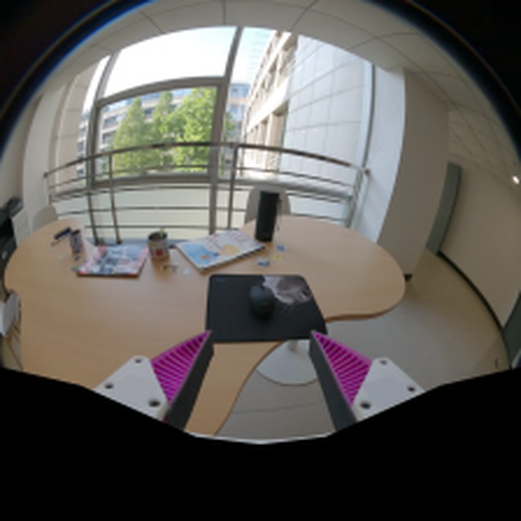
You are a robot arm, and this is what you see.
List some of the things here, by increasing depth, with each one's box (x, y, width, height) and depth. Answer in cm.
1. black mouse pad: [207, 274, 121, 68], 47.3 cm
2. black computer mouse: [249, 286, 25, 33], 49.3 cm
3. metal cup: [149, 233, 21, 27], 59.0 cm
4. book: [77, 244, 72, 33], 59.7 cm
5. book: [177, 230, 88, 40], 71.9 cm
6. black cylindrical speaker: [256, 191, 23, 51], 78.3 cm
7. chair: [244, 186, 47, 37], 146.6 cm

